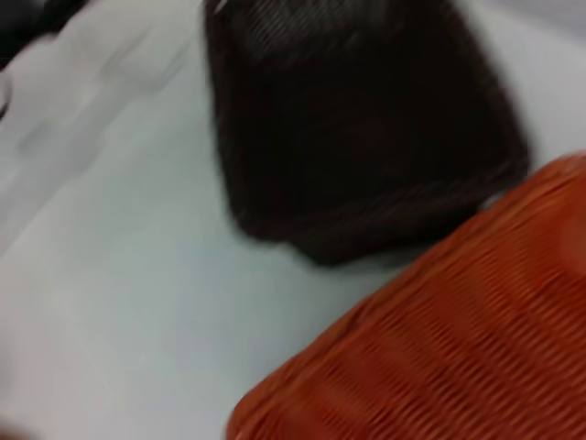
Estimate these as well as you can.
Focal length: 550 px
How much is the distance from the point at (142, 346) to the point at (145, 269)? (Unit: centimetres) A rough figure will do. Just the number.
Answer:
7
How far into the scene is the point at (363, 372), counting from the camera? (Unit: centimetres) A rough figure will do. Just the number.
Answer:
32
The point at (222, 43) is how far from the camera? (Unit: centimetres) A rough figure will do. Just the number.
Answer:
45
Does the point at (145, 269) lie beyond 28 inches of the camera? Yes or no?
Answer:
No
